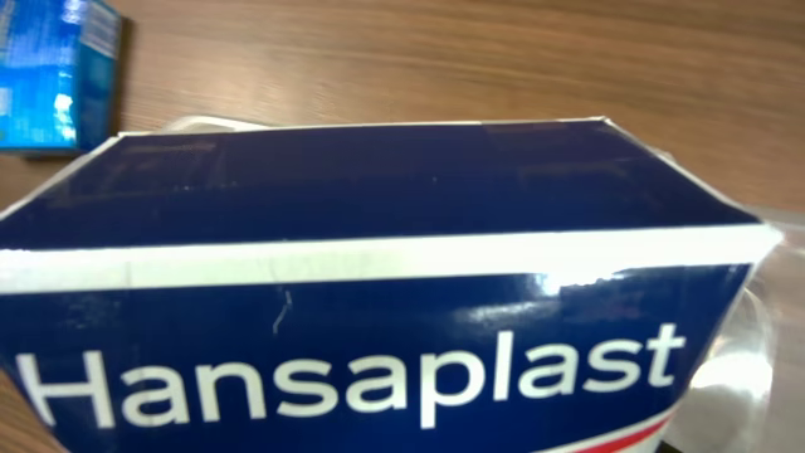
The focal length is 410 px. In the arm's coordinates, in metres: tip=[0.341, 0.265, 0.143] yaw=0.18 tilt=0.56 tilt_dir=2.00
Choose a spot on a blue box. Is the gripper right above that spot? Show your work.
Blue box: at (59, 33)
Where the gripper would land: (438, 312)
Offset right in the picture: about -0.258 m
Offset up in the picture: about 0.185 m
Picture right, in the arm's axes = (cos(yaw), sin(yaw)) = (cos(0.18), sin(0.18)) = (0.984, 0.179)
Picture up, in the arm's axes = (-sin(yaw), cos(yaw)) = (-0.179, 0.984)
Move = offset right * picture right + offset up * picture up = -0.258 * (0.984, 0.179) + 0.185 * (-0.179, 0.984) = (-0.287, 0.136) m
New position = tip + move = (0.341, 0.265) + (-0.287, 0.136) = (0.054, 0.401) m
Distance to move = sqrt((-0.287)^2 + 0.136^2) = 0.318 m
Lined up (within 0.02 m)? 0.318 >= 0.02, so no
